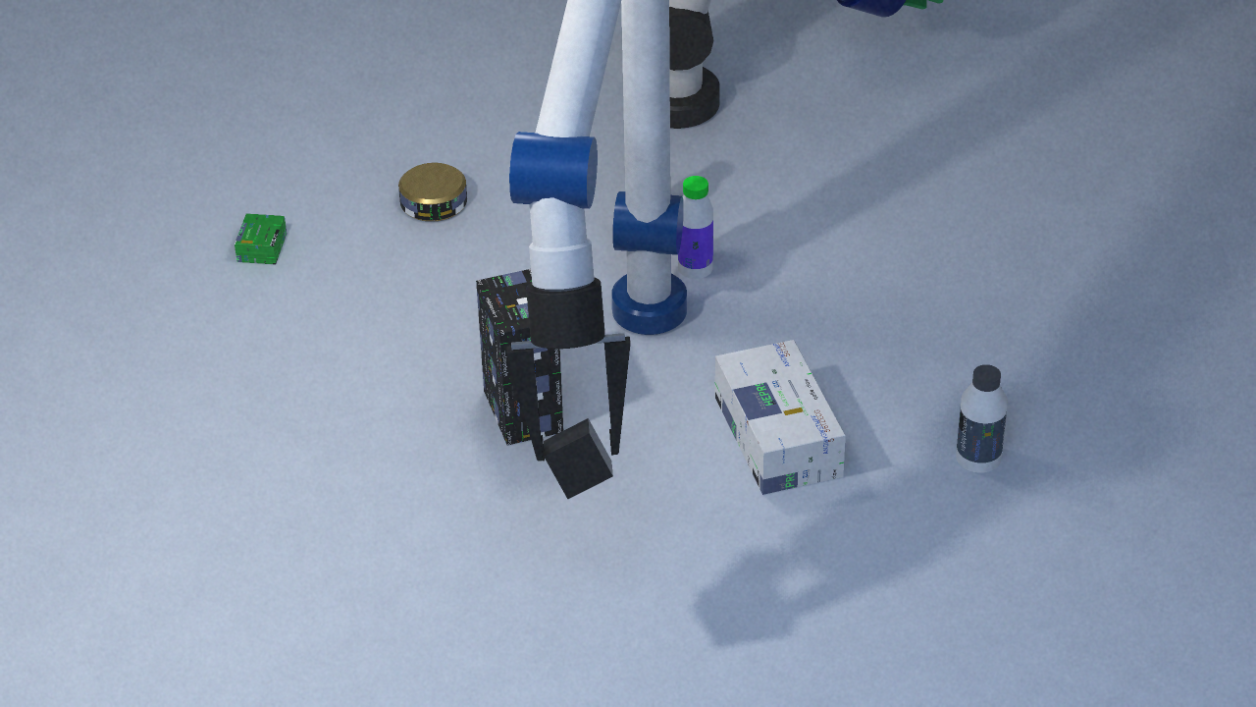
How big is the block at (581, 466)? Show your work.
Physical size ≈ 6.1 cm
Opposite edges: (563, 431), (592, 486)
Apparent size = √((592 - 563)² + (486 - 431)²) = 62 px
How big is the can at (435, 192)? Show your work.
Physical size ≈ 8.3 cm
Opposite edges: (399, 192), (466, 192)
Apparent size = 466 - 399 = 67 px
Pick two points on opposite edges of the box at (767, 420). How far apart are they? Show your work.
Physical size ≈ 10.8 cm
Opposite edges: (735, 437), (823, 394)
Apparent size = √((823 - 735)² + (437 - 394)²) = 98 px
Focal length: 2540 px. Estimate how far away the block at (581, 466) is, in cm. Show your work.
Depth = focal length · physical size / apparent size = 2540 · 6.1 / 62 = 249.9 cm
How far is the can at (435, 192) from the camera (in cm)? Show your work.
Depth = focal length · physical size / apparent size = 2540 · 8.3 / 67 = 314.7 cm
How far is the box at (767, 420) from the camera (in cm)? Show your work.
Depth = focal length · physical size / apparent size = 2540 · 10.8 / 98 = 279.9 cm
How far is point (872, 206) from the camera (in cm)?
319.9
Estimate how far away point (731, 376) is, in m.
2.862
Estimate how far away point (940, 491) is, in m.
2.808
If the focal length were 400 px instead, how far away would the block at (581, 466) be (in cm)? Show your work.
Depth = focal length · physical size / apparent size = 400 · 6.1 / 62 = 39.4 cm
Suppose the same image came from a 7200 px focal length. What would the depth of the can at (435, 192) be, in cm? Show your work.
Depth = focal length · physical size / apparent size = 7200 · 8.3 / 67 = 891.9 cm
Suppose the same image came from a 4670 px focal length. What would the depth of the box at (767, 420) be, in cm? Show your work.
Depth = focal length · physical size / apparent size = 4670 · 10.8 / 98 = 514.7 cm
